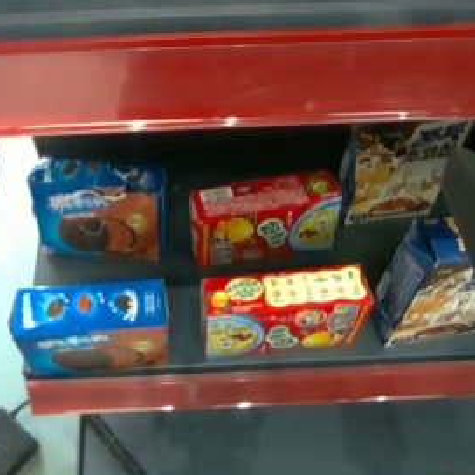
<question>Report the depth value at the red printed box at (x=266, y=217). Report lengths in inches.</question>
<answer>Around 22.8 in.</answer>
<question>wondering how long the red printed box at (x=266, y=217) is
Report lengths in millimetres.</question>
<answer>Around 152 mm.</answer>
